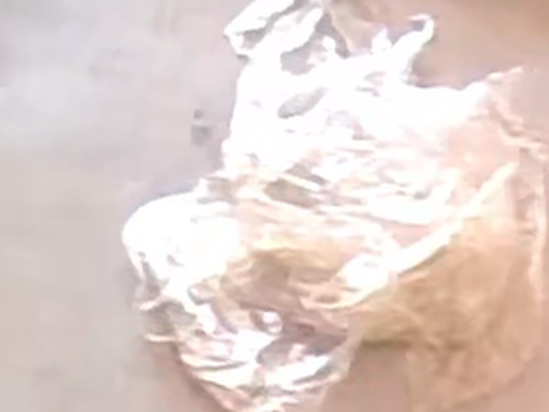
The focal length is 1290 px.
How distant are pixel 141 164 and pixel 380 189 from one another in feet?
0.770

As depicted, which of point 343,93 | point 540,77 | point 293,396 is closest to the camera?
point 293,396

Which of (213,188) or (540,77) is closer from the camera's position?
(213,188)

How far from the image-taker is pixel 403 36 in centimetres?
136.8

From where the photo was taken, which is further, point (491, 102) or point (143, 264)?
point (491, 102)

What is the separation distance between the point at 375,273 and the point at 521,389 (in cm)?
17.8

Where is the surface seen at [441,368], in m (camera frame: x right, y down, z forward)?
(0.148, 0.144, 1.171)

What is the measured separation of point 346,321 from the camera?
3.736ft

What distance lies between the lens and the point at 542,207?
128.4 cm

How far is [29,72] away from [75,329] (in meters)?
0.291

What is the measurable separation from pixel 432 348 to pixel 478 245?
102 millimetres

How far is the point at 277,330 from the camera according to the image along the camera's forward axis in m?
1.169

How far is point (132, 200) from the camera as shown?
1.242 m

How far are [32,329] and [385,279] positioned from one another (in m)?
0.317

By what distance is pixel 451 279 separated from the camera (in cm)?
117.8

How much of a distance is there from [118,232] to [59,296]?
0.087 meters

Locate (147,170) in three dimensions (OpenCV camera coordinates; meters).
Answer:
(-0.124, -0.035, 1.251)

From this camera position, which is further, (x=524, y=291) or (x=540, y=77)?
(x=540, y=77)

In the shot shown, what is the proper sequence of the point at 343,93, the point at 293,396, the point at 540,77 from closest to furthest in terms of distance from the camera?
the point at 293,396 → the point at 343,93 → the point at 540,77

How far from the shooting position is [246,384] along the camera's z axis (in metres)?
1.120

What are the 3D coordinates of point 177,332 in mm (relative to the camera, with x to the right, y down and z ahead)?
(-87, 113, 1148)

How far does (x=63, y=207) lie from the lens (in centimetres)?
122.8

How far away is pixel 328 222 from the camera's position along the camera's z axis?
1.175 metres
